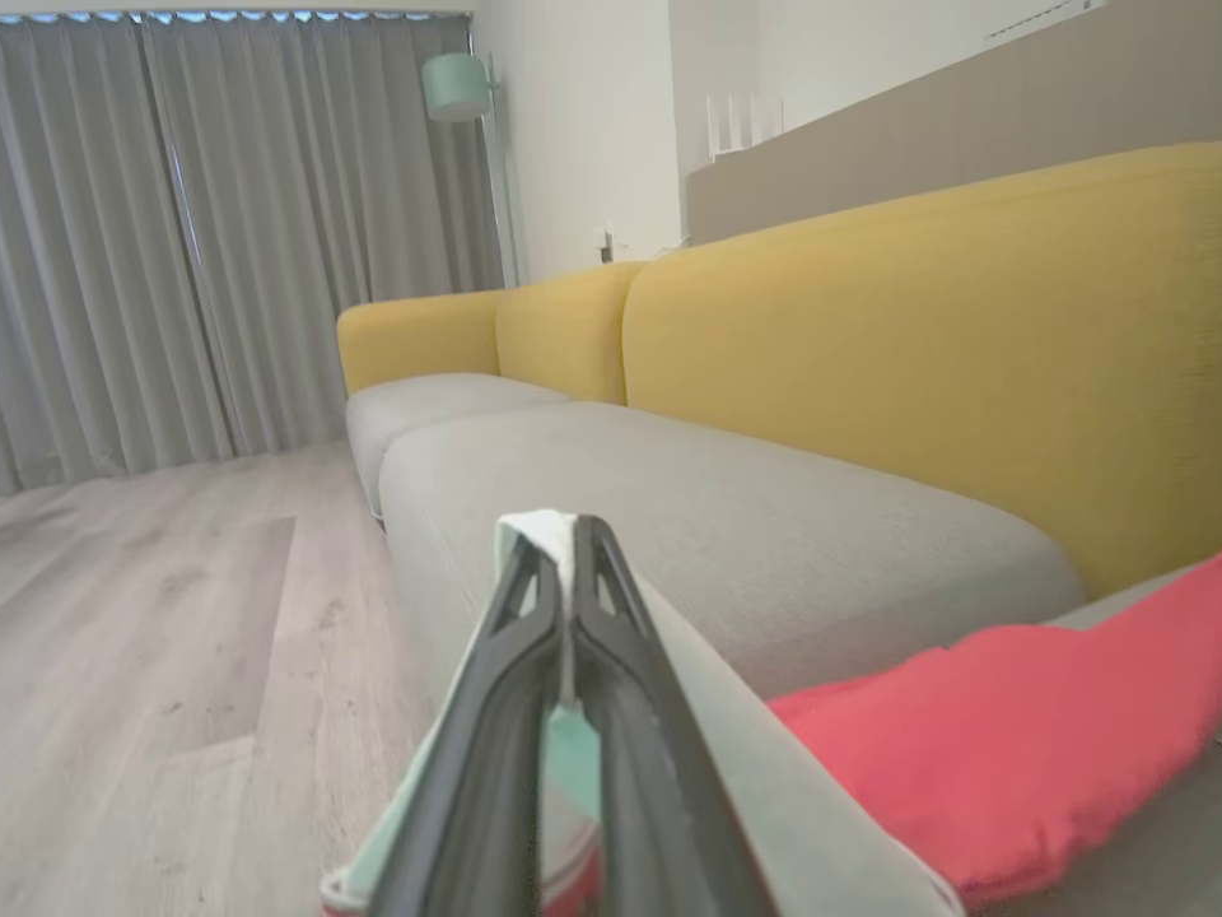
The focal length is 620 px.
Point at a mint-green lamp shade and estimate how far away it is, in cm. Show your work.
Pixel: (457, 85)
Edge pixels: (422, 93), (491, 81)
Size in pixels = √((491 − 422)² + (93 − 81)²) = 70 px
Physical size ≈ 31.2 cm
Depth = focal length × physical size ÷ size in pixels = 620 × 31.2 ÷ 70 = 276.3 cm
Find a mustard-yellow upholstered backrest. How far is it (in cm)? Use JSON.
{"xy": [997, 331], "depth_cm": 63.6}
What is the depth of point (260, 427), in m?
3.234
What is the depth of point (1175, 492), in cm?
52.8
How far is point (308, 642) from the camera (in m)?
1.205
